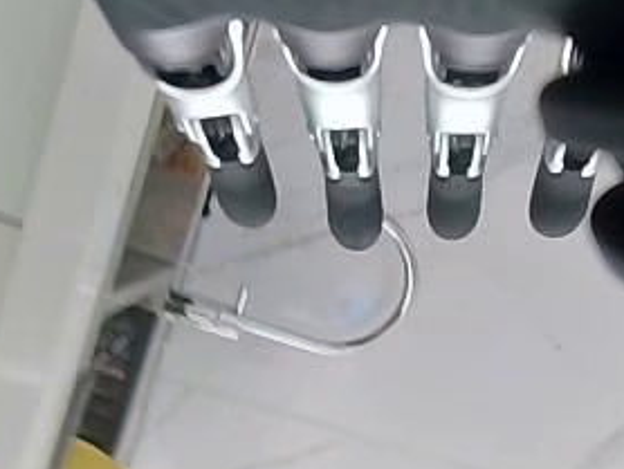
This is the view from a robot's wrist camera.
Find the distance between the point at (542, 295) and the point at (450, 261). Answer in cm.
14.8 centimetres.
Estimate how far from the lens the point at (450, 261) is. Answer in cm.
98.8 centimetres.
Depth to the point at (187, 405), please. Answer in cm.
99.4 centimetres.
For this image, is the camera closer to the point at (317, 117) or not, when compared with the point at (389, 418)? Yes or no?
Yes.
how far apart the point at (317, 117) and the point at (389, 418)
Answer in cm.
90.8 centimetres.
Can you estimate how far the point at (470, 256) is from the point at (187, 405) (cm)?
44.9 centimetres.
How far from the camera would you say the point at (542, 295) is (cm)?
98.9 centimetres.
